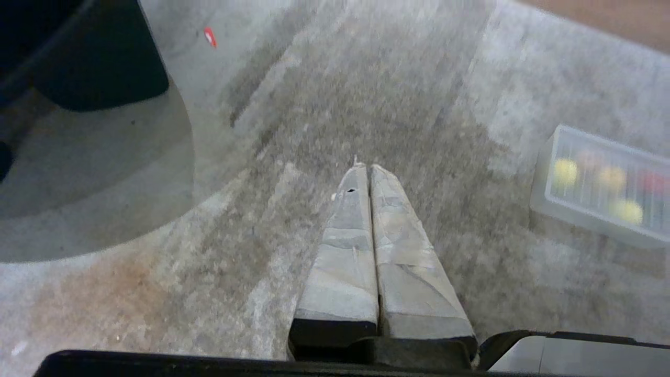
> How far does the camera sit from point column 626, row 340? Answer in a sentence.
In camera coordinates, point column 626, row 340 has a depth of 394 mm.
> Find the distance between point column 124, row 306 and the camera. Answer in a sentence.
Along the camera's viewing axis, point column 124, row 306 is 626 mm out.
> At what distance from the camera does point column 65, row 269 appear? Answer in a sentence.
Looking through the camera, point column 65, row 269 is about 649 mm away.
> How far are point column 402, row 151 and point column 521, row 278 from each other? Answer in a sentence.
Measured in 3D, the distance from point column 402, row 151 to point column 521, row 278 is 351 mm.
> Please estimate how far point column 65, row 269 lies from point column 366, row 127. Answer in a sentence.
The vector from point column 65, row 269 to point column 366, row 127 has a length of 674 mm.
> Under 1200 mm from the camera, point column 521, row 278? Return a boolean.
true
> If I'm looking through this camera, how far away is point column 96, row 170? Answer in a sentence.
The depth at point column 96, row 170 is 723 mm.
